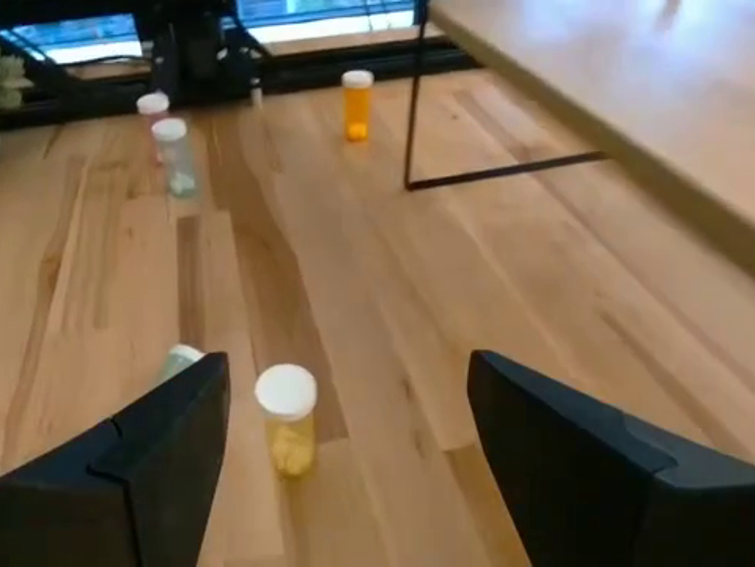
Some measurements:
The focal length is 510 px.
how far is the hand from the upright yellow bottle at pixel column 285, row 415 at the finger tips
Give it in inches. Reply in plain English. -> Around 4.5 in to the upright yellow bottle at pixel column 285, row 415.
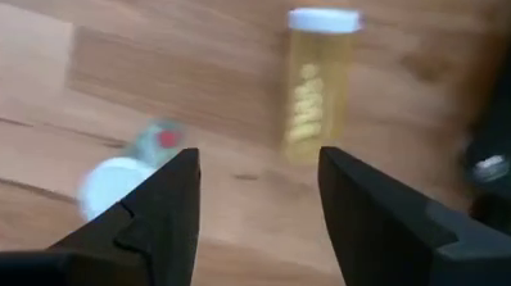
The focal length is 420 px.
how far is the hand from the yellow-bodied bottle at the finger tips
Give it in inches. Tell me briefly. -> Around 3.5 in to the yellow-bodied bottle.
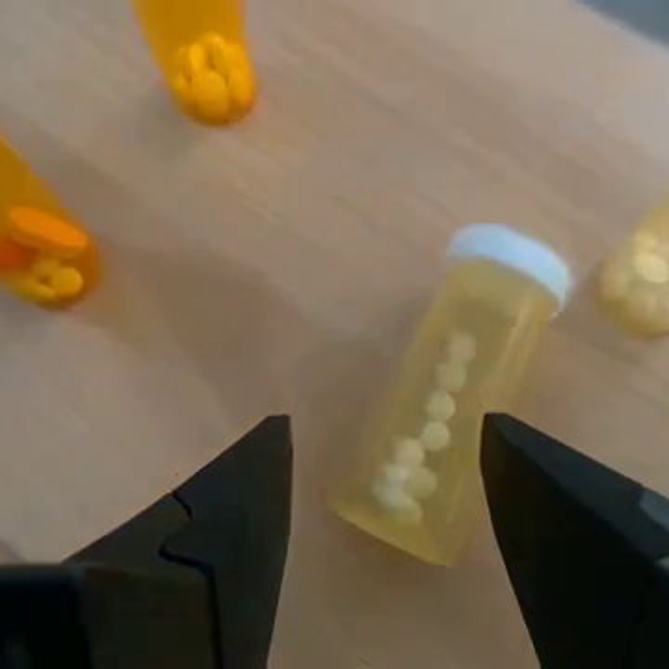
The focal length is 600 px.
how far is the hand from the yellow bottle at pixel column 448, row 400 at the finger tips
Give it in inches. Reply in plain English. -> Around 0.7 in to the yellow bottle at pixel column 448, row 400.
